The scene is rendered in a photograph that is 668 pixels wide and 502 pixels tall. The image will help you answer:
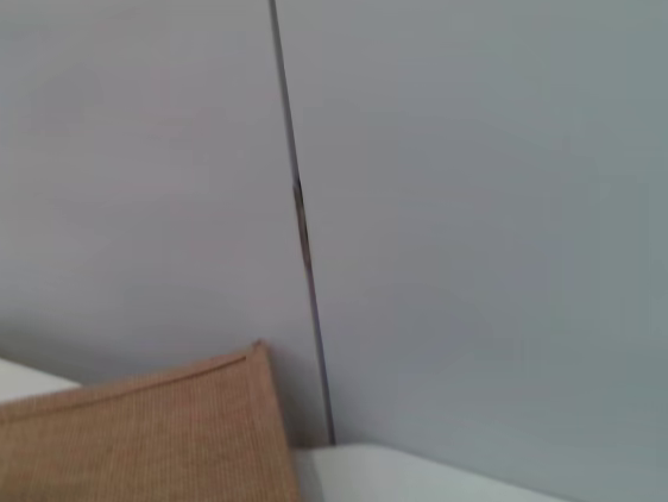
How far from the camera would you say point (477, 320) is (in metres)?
0.363

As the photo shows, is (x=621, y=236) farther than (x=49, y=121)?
No

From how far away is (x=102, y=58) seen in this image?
398 millimetres

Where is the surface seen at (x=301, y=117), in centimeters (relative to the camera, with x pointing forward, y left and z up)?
(35.5, 1.6, 6.6)

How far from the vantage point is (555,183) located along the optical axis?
12.43 inches

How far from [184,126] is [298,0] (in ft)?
0.331

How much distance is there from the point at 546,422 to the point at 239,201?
0.198 metres

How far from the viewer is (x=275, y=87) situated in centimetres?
35.3

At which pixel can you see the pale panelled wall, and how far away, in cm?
[477,193], 33.4 cm

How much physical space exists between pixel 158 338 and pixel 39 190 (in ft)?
0.405

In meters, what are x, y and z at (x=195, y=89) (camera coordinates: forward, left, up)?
(0.376, 0.072, 0.084)

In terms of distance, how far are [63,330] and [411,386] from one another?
0.283 metres

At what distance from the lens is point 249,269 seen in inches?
16.47

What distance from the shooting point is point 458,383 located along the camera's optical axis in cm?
38.1

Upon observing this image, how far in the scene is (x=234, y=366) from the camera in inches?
18.68

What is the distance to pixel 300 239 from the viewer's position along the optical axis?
1.276ft

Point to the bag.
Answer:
[121, 443]
